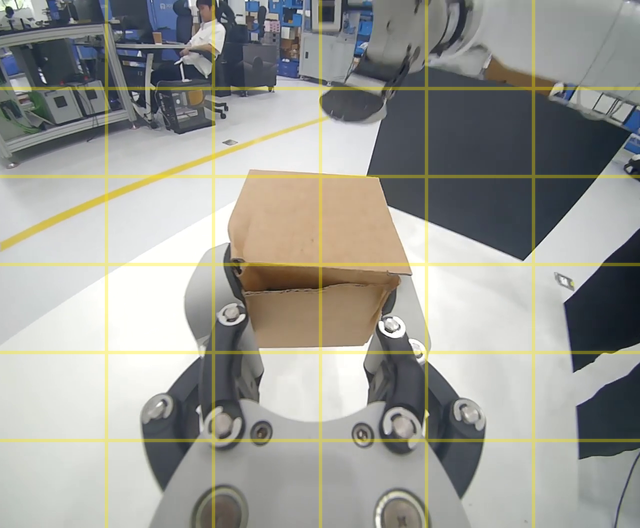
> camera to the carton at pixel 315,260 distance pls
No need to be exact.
99 millimeters.
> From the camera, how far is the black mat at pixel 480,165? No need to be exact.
815 millimeters.
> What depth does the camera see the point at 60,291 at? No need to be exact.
1028 millimeters.
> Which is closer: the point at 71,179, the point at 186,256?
The point at 186,256.
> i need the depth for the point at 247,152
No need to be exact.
2247 millimeters.
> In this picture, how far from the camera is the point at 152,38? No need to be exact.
2001 millimeters.
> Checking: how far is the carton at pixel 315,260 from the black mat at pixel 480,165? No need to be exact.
995 millimeters.
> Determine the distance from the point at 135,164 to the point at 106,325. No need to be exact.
2193 millimeters.
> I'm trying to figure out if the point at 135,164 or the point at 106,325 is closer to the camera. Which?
The point at 106,325.
